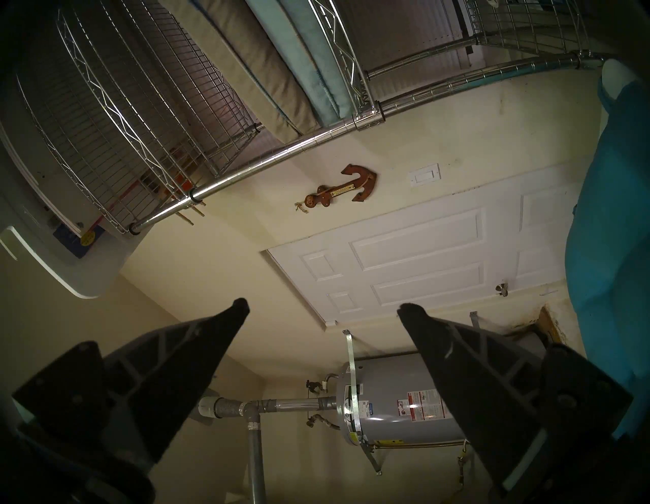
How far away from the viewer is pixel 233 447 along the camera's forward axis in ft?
6.597

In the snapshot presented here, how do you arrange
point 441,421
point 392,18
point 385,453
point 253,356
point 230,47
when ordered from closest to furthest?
point 230,47, point 392,18, point 441,421, point 385,453, point 253,356

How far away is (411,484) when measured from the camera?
4.920 ft

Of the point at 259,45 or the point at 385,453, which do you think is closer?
the point at 259,45

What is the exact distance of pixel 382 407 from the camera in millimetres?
1510

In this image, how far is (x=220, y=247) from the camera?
129.5 centimetres

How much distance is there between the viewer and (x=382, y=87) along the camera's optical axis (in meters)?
0.811

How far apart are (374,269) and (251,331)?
116.4 centimetres

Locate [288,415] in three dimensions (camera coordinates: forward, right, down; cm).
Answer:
(230.6, -34.9, 163.8)

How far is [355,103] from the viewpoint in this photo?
332 millimetres

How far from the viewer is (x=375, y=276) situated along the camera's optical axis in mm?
1382

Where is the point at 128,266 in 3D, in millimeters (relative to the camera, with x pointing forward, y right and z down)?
(1508, -1308, 107)

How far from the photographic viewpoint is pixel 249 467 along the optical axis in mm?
1449

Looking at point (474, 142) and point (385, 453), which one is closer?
point (474, 142)

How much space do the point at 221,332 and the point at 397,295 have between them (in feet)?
4.904

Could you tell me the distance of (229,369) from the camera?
7.454 ft

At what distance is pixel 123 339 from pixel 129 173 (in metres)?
1.466

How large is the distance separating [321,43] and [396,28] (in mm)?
577

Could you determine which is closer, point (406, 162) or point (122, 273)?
point (406, 162)

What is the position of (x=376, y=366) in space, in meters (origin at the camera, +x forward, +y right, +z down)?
(1.754, 0.391, 0.847)

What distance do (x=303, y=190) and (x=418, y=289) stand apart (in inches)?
35.56

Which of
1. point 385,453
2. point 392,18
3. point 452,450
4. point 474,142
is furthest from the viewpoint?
point 385,453

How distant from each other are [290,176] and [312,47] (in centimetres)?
64.7
